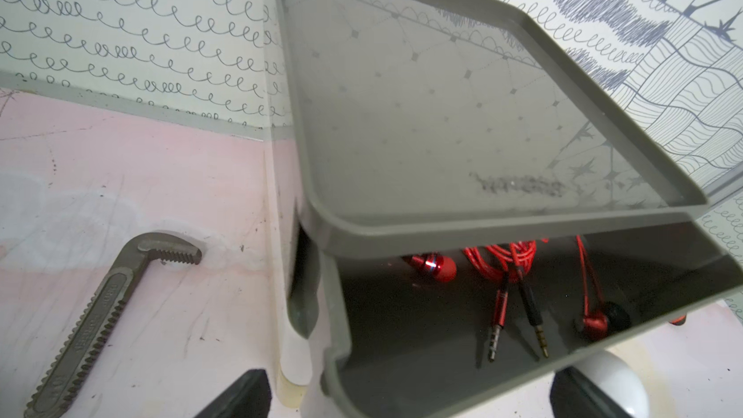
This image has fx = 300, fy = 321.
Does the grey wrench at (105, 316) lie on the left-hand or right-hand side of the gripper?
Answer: Should be left.
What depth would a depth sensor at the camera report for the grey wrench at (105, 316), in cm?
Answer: Maybe 20.5 cm.
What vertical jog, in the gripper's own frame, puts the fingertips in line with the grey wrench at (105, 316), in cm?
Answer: The gripper should go 6.2 cm down.
